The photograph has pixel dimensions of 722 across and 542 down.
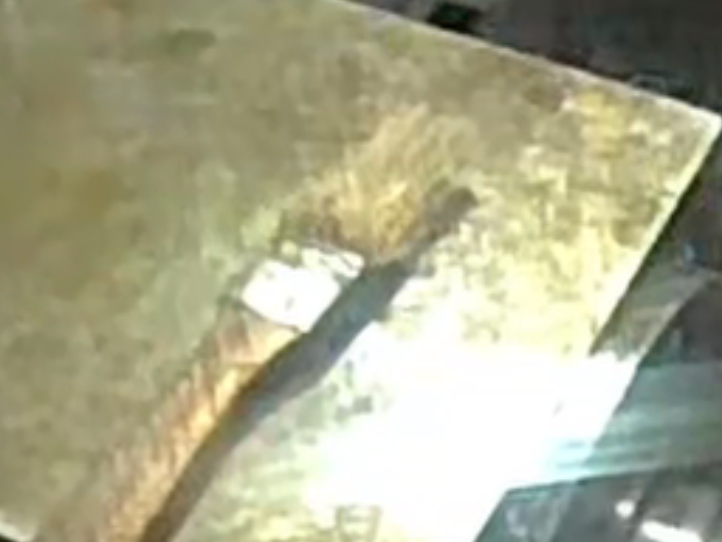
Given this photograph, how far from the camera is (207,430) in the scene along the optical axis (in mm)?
389

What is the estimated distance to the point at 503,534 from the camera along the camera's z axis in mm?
382

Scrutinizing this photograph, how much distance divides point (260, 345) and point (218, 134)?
6.8 centimetres

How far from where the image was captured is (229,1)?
480 millimetres

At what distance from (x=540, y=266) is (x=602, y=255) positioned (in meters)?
0.01

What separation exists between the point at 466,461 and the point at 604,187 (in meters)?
0.08

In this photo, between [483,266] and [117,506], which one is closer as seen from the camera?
[117,506]

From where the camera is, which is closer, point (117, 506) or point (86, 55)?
point (117, 506)

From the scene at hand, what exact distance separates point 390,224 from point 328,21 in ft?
0.23

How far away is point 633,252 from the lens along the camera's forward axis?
16.58 inches

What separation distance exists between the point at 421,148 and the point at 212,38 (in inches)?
2.46

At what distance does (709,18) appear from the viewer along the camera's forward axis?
0.62m

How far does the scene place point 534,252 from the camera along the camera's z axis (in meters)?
0.42

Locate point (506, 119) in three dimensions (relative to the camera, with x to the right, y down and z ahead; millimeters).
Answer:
(30, -31, 447)

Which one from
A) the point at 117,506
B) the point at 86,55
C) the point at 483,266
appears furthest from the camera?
the point at 86,55

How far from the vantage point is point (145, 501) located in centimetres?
37.9

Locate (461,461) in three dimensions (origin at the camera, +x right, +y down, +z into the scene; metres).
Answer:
(0.018, 0.034, 0.388)

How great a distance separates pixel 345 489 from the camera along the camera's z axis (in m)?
0.38

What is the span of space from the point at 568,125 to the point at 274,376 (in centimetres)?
9.2

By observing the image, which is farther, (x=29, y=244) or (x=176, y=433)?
(x=29, y=244)

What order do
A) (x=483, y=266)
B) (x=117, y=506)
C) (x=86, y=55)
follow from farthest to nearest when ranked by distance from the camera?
(x=86, y=55) → (x=483, y=266) → (x=117, y=506)

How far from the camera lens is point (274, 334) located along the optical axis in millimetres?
402

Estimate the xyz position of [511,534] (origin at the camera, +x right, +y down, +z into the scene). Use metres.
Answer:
(0.027, 0.047, 0.384)
